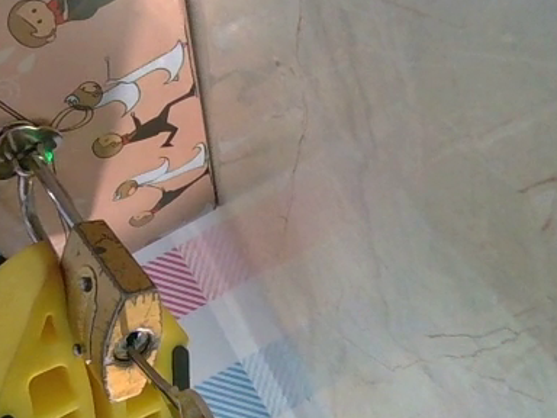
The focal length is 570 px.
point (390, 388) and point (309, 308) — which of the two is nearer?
point (390, 388)

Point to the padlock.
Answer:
(108, 296)

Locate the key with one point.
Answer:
(171, 392)

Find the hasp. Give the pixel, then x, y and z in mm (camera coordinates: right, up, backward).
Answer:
[15,158], at (-68, 13, -142)

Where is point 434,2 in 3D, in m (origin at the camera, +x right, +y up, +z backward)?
(0.017, 0.023, -0.068)

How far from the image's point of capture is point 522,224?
0.073 m

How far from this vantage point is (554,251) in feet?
0.231

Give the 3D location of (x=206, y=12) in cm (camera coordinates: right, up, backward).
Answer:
(-1.8, 4.8, -14.2)

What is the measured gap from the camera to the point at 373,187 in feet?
0.348

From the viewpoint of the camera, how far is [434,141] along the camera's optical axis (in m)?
0.081

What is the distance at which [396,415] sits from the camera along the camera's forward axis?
6.55 inches

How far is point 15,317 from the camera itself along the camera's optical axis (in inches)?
4.59

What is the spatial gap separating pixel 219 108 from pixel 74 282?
7.8 cm

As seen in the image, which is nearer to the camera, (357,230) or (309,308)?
(357,230)

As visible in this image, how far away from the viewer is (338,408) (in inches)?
9.63

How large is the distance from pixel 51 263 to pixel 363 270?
0.232 ft

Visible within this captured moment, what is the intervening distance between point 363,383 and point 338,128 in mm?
104

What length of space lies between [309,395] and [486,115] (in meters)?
0.256

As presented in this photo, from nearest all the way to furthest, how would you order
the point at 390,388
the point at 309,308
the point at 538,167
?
the point at 538,167
the point at 390,388
the point at 309,308

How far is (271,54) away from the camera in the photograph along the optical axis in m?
0.117
